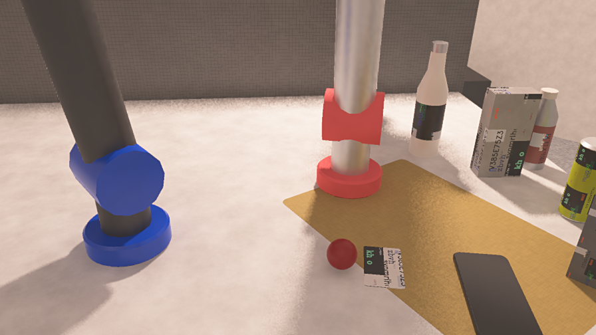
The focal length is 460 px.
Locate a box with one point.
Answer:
(504, 131)

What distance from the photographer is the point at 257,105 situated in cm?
121.8

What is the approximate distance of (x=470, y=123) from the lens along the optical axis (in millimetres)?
1124

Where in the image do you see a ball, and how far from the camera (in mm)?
[342, 254], 616 mm

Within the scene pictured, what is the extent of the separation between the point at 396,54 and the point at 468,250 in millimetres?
728

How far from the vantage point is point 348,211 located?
77.0 cm

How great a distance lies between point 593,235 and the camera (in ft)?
1.940

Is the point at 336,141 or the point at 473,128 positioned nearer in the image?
the point at 336,141

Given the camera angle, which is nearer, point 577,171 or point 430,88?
point 577,171

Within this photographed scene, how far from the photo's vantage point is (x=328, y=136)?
2.552 feet

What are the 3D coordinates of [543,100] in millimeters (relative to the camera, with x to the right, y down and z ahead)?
(461, -127, 864)

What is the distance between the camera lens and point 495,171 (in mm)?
878

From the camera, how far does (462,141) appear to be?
1.032 m

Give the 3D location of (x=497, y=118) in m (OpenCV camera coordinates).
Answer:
(0.359, -0.088, 0.826)

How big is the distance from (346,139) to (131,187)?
0.357 m

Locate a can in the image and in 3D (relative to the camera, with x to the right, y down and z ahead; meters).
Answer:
[580, 183], at (0.444, 0.026, 0.723)

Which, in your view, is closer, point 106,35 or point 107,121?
point 107,121

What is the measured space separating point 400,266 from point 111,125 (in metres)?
0.427

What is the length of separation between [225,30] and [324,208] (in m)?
0.628

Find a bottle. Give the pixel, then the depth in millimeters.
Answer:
[542, 131], 873 millimeters

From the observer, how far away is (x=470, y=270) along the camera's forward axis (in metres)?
0.630
